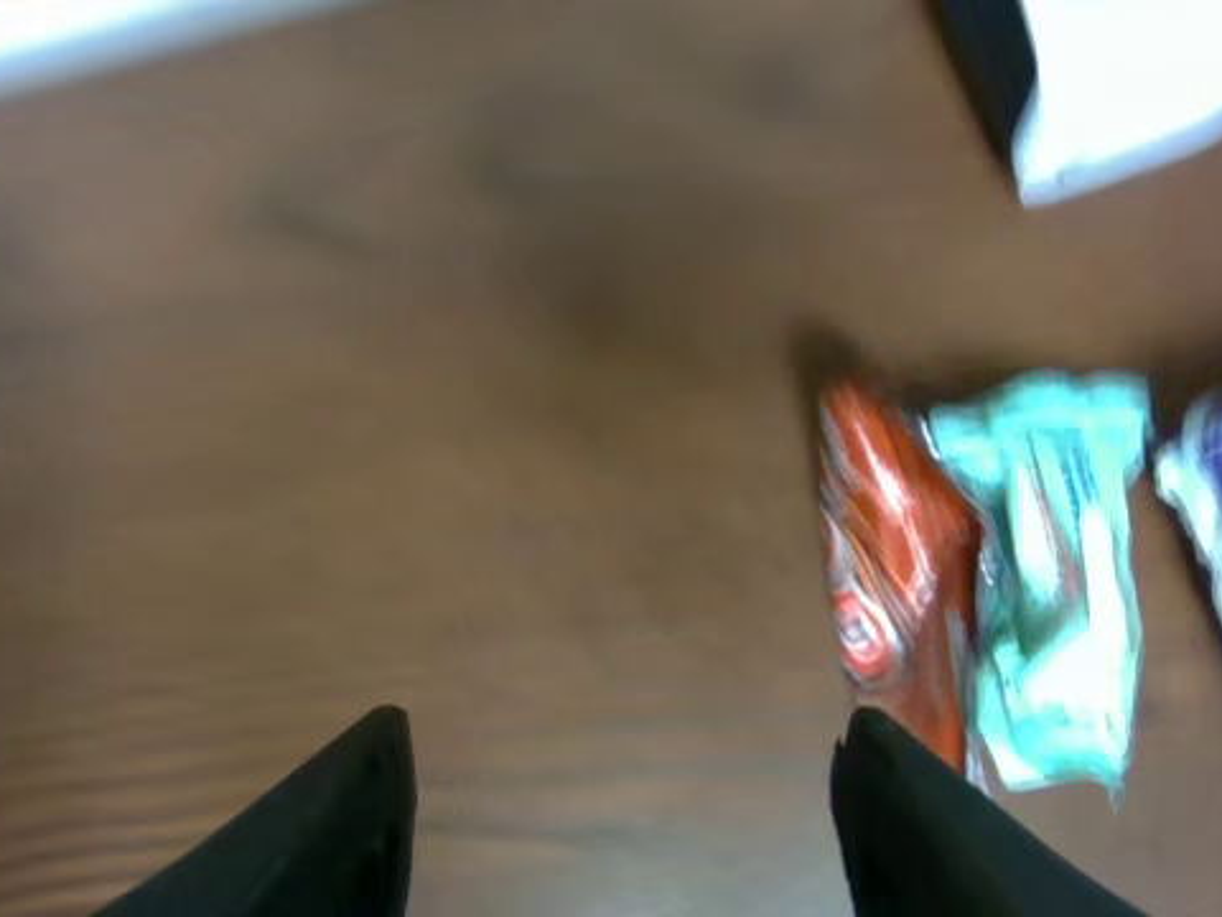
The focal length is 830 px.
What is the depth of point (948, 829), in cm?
6.5
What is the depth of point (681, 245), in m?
0.304
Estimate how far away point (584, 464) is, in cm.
29.3
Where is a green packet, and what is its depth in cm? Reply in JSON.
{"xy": [1037, 447], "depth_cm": 23.9}
